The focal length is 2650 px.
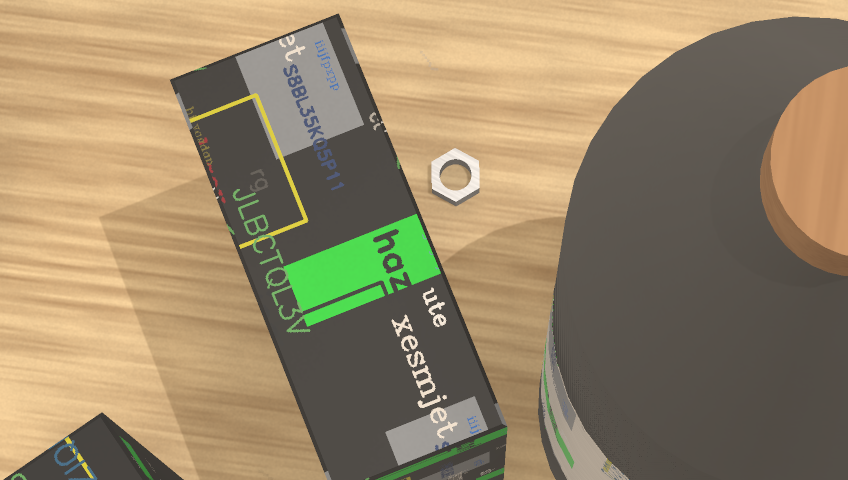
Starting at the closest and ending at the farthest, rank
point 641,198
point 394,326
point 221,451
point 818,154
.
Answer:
point 818,154 < point 641,198 < point 394,326 < point 221,451

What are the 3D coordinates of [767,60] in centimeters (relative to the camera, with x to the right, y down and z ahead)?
(5.9, -3.1, 45.8)

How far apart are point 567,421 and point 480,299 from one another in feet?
0.444

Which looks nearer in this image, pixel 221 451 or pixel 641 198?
pixel 641 198

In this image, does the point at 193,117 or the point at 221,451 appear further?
the point at 221,451

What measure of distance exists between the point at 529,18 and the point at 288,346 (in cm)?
22.0

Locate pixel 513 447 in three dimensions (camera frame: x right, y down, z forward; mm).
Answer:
(24, 55, 704)

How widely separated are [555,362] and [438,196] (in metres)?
0.164

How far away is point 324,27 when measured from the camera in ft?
1.775

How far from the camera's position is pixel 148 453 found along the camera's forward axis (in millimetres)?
602

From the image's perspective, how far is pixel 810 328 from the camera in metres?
0.430

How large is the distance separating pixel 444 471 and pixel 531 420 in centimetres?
14.5

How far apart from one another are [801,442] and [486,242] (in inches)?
10.46

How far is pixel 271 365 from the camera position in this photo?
0.710 meters

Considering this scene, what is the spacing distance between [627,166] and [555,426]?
6.64 inches

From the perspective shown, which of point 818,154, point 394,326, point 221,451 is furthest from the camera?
point 221,451

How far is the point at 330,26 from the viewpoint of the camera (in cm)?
54.1

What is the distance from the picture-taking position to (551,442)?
2.161 ft

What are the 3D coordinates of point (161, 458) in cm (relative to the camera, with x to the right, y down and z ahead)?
(-7.0, 5.8, 70.6)

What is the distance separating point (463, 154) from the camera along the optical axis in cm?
71.2

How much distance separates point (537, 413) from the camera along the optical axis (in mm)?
706

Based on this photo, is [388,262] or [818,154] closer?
[818,154]

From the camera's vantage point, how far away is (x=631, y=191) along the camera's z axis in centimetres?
45.9
